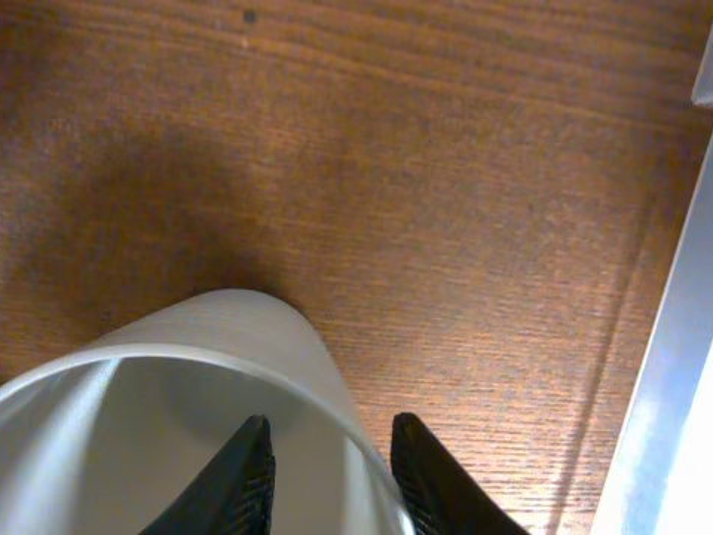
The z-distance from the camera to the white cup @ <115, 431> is 12.5 cm.
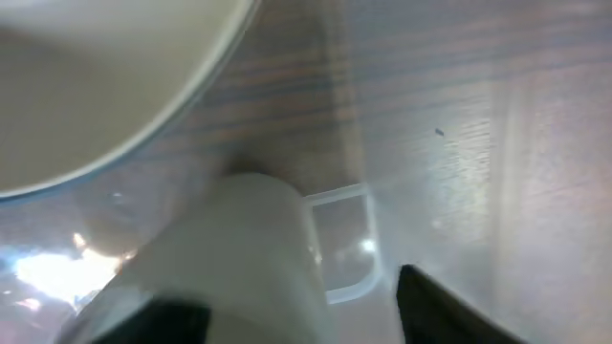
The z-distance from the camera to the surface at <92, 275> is 17.7 cm.
